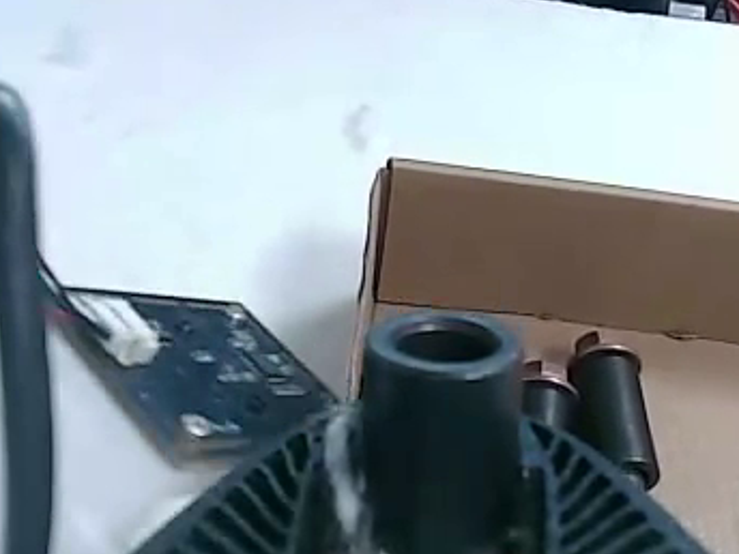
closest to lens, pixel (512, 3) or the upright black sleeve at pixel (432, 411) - The upright black sleeve at pixel (432, 411)
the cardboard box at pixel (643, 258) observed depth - 10.9 inches
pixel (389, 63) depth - 15.7 inches
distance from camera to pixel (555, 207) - 10.5 inches
